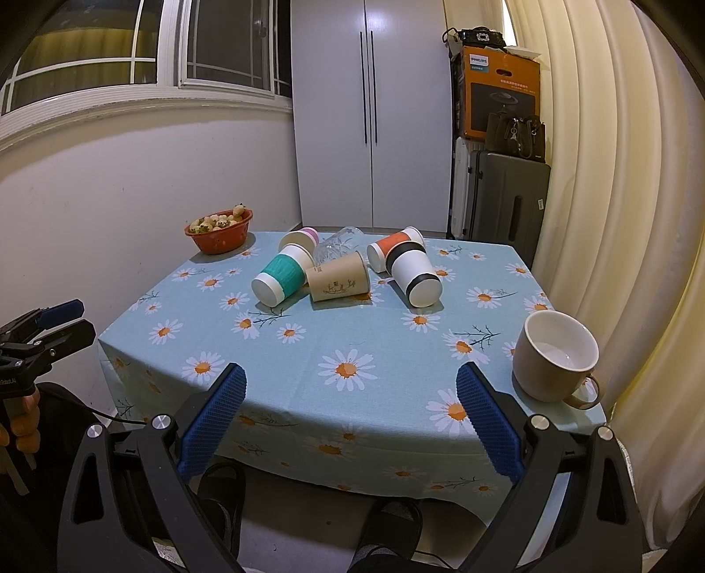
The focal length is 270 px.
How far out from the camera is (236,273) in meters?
0.526

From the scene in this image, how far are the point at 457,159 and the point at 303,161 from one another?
1000mm

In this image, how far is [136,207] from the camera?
62.7 cm

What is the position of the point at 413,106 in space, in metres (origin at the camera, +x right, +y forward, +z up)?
(0.393, 1.320, 1.131)

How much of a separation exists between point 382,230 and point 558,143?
1.268 meters

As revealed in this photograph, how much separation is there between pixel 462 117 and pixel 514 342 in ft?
4.518

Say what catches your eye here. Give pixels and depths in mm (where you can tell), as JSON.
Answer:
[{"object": "blue daisy cloth", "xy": [352, 335], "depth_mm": 356}, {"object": "beige mug", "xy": [553, 356]}, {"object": "clear plastic cup", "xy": [335, 243]}]

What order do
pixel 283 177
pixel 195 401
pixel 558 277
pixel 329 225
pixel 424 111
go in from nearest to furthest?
pixel 195 401 → pixel 558 277 → pixel 424 111 → pixel 283 177 → pixel 329 225

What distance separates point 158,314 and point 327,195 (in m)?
1.532

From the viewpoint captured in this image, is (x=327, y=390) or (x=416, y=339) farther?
(x=416, y=339)

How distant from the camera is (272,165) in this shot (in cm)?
143.4

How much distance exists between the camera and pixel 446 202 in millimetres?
1609

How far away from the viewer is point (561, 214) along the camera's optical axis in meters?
0.888

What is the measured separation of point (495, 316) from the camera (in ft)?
1.210

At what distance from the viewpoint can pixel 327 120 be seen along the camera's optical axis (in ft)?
4.830

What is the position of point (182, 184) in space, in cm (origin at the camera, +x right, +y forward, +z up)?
(-62.1, 81.3, 40.5)

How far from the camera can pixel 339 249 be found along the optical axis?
0.460 metres

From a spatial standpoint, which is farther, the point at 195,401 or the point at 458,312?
the point at 458,312
